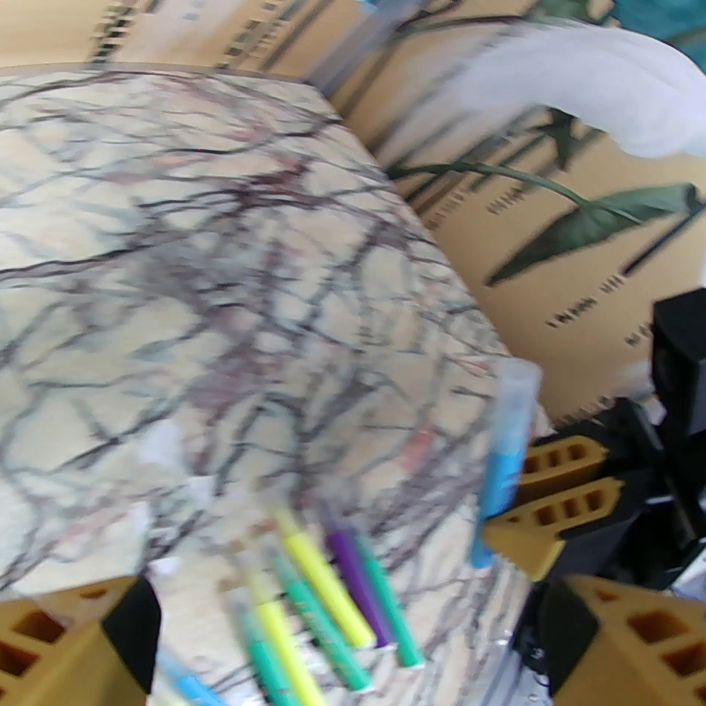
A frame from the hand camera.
Is the blue pen located at (516, 375)'s pixel x-coordinate less than half the image width? Answer in JSON.
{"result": "no"}
If the purple pen located at (341, 536) stays put and the blue pen located at (516, 375) is nudged sideways toward it, is the blue pen located at (516, 375) nudged left or right? Answer in JSON.
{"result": "left"}
If someone wrongly assumed the blue pen located at (516, 375) and the green pen located at (341, 658) were equally far from the camera, would they overestimate or underestimate how big the blue pen located at (516, 375) is compared with the green pen located at (341, 658)? Answer in JSON.
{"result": "overestimate"}
